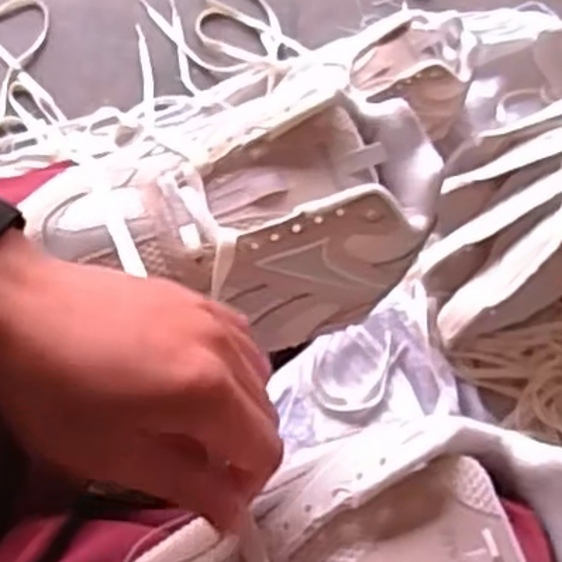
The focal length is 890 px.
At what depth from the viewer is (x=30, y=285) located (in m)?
0.331

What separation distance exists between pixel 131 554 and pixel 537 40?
2.592 ft

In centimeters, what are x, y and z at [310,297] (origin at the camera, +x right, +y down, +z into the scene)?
(1.5, 0.8, 48.1)

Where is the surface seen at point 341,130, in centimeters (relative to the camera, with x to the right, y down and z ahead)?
(3.3, -8.2, 48.0)

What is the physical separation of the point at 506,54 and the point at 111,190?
27.29 inches

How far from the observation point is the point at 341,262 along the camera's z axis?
0.472m

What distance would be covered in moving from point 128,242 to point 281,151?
0.097 m

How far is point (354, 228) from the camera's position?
45.7 cm

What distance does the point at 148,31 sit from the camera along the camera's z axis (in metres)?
0.995

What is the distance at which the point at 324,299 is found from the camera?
485 millimetres

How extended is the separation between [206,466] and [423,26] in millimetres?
702

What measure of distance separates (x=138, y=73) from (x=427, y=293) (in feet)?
1.306

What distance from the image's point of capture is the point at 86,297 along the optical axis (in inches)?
13.35

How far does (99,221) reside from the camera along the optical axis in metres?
0.439

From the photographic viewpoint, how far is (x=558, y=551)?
40.8cm

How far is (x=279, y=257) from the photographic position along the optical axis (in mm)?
457

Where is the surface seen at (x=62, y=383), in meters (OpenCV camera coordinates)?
(-0.080, 0.037, 0.327)
